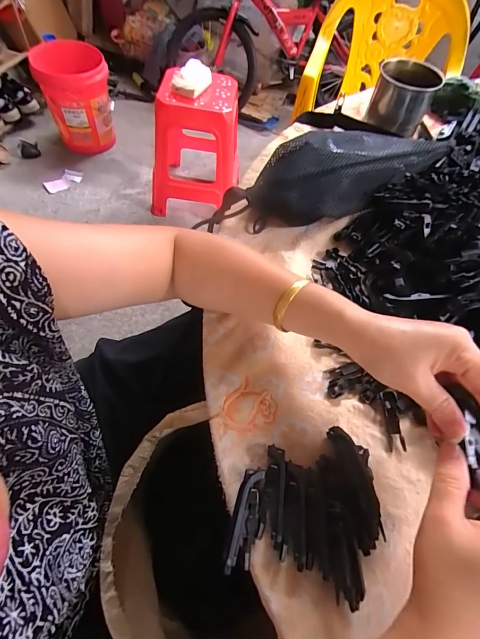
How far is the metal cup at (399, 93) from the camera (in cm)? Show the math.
Opposite edges: (417, 61), (388, 132)
Actual size ≈ 12.5 cm
Apparent size = √((417 − 388)² + (132 − 61)²) = 77 px
Focal length ≈ 320 px
Distance from the camera = focal length × actual size ÷ apparent size = 320 × 12.5 ÷ 77 = 51.9 cm
